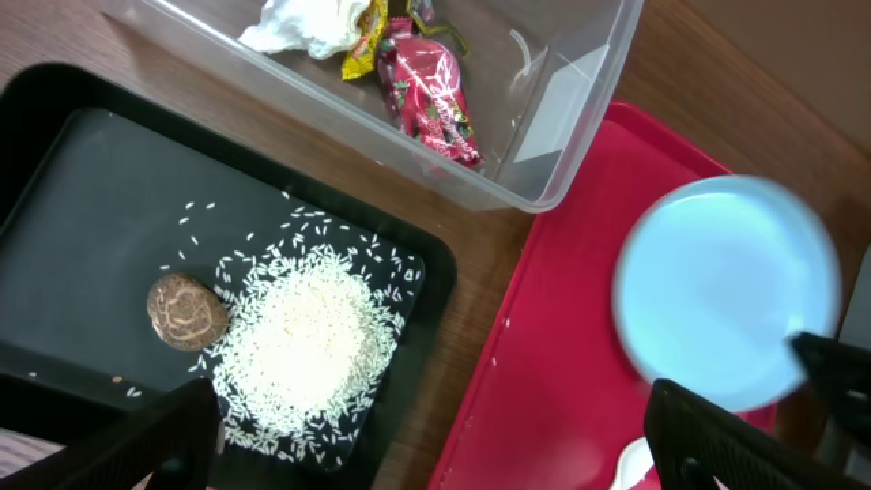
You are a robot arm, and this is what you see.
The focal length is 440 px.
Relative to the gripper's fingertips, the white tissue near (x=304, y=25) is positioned 0.086 m to the left, 0.076 m up and 0.249 m forward.
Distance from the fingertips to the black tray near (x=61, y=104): 0.300 m.
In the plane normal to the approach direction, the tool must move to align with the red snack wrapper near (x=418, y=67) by 0.012 m to the left and 0.050 m up.
